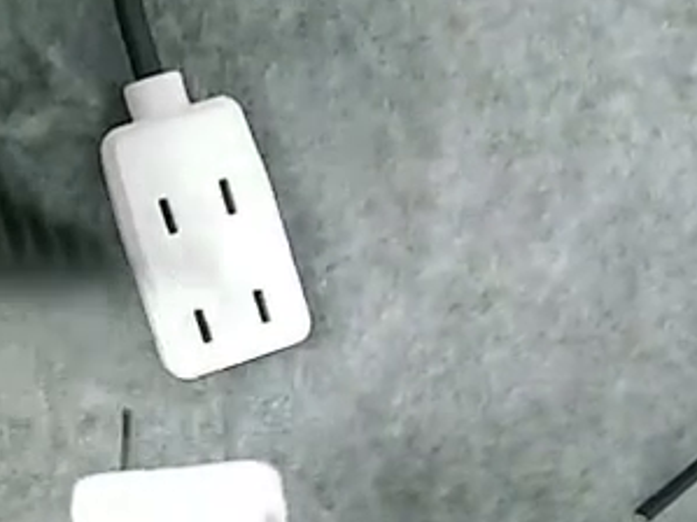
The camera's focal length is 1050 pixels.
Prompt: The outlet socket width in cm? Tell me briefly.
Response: Probably around 3cm.

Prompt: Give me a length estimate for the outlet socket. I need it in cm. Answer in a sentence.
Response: It comes to about 6cm.

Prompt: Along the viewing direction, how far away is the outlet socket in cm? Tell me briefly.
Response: Depth: 20cm.

